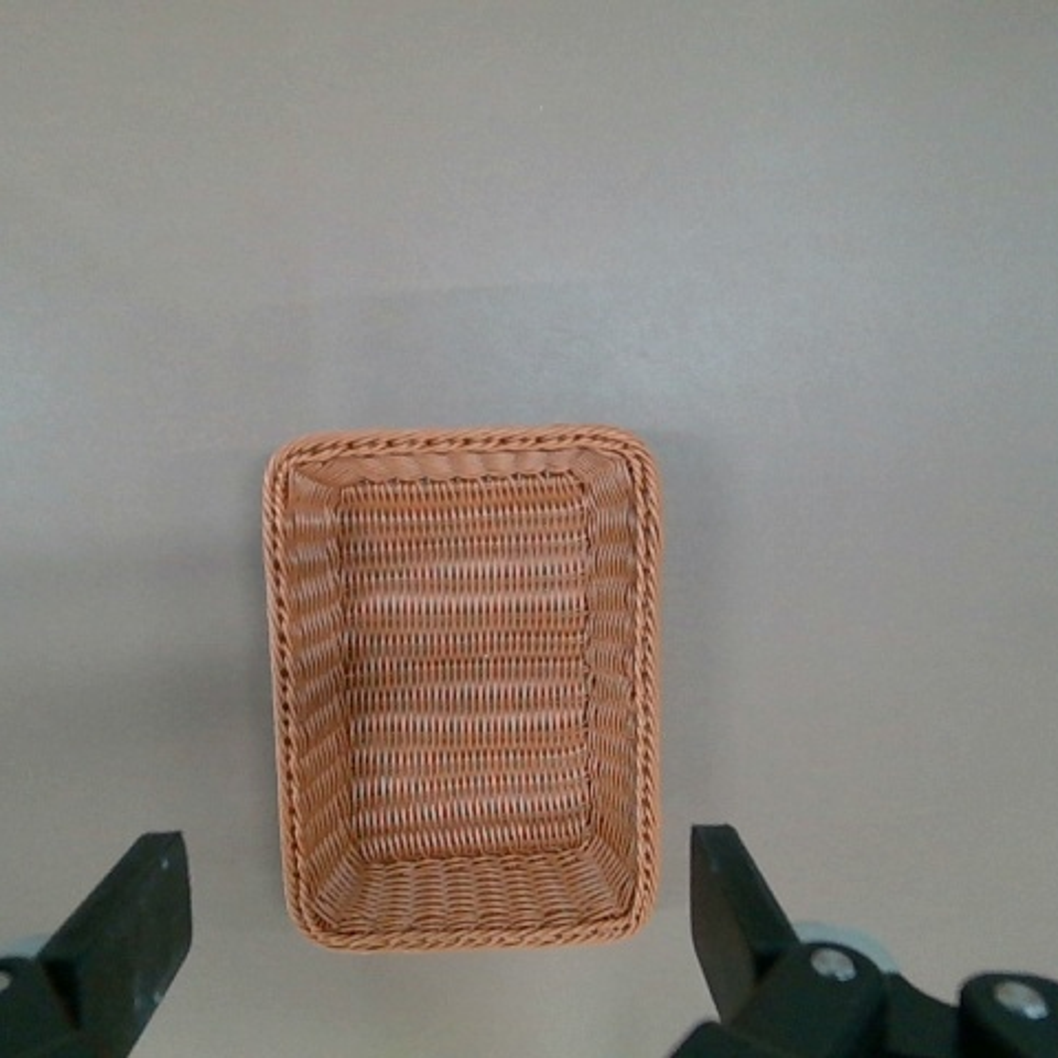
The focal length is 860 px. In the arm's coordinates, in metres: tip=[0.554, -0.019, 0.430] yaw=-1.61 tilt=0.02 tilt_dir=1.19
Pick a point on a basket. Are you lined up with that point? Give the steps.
Basket: pixel (463, 574)
Going straight down, the gripper lands at: (487, 554)
Error right in the image ~ -0.015 m
Error up in the image ~ -0.014 m
Image right, in the arm's axes = (cos(yaw), sin(yaw)) = (cos(-1.61), sin(-1.61)) = (-0.039, -0.999)
Image up, in the arm's axes = (-sin(yaw), cos(yaw)) = (0.999, -0.039)
Move = error right * image right + error up * image up = -0.015 * (-0.039, -0.999) + (-0.014) * (0.999, -0.039) = (-0.013, 0.016) m
New position = tip + move = (0.554, -0.019) + (-0.013, 0.016) = (0.541, -0.003) m
Length of the move = sqrt((-0.013)**2 + 0.016**2) = 0.021 m
Lined up (within 0.02 m)? 0.021 >= 0.02, so no
